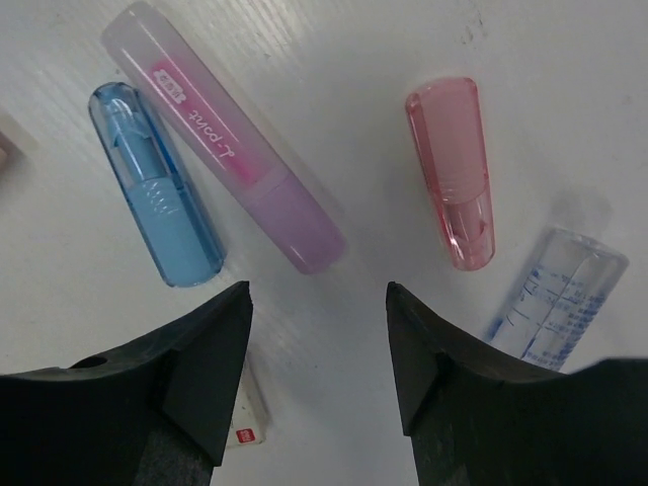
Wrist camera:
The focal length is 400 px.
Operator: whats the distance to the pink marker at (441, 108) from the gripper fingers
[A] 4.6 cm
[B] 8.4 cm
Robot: [B]
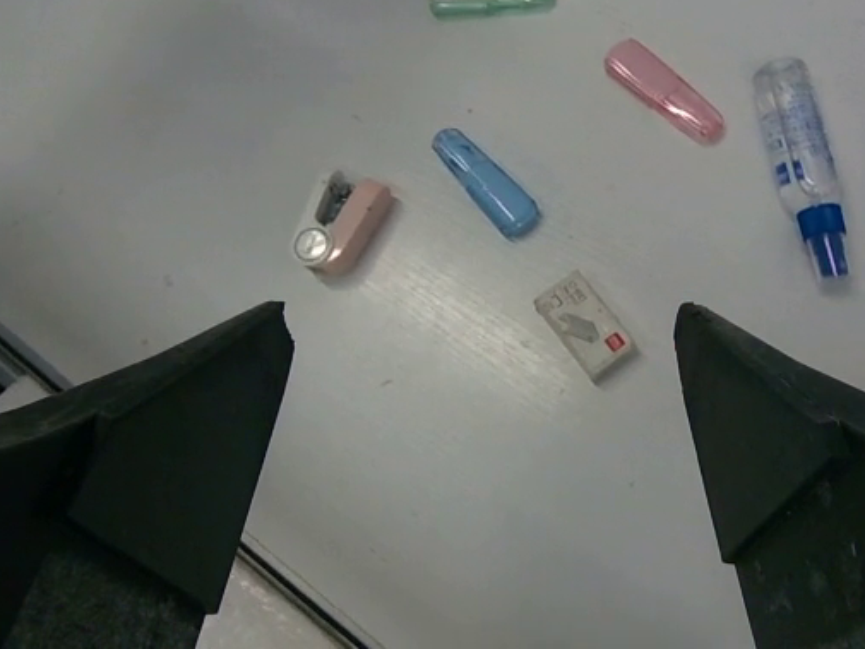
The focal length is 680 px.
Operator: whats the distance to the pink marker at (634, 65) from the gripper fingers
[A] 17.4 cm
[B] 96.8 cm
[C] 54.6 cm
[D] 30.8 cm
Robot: [D]
